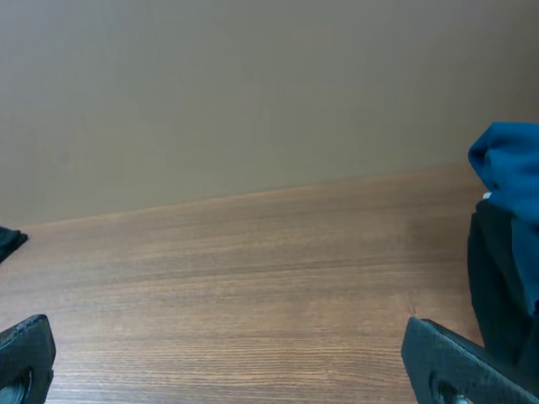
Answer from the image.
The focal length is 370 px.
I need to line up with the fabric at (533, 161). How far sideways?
I'd say 9.2 inches to the right.
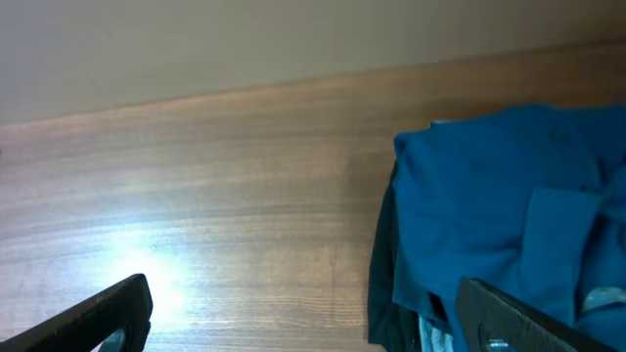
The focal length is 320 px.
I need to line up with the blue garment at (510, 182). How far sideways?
I'd say 7.5 inches to the right.
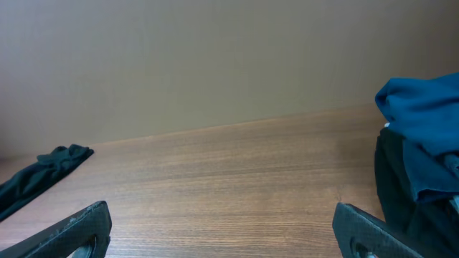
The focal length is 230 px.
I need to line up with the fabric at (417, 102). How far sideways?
I'd say 9.2 inches to the right.
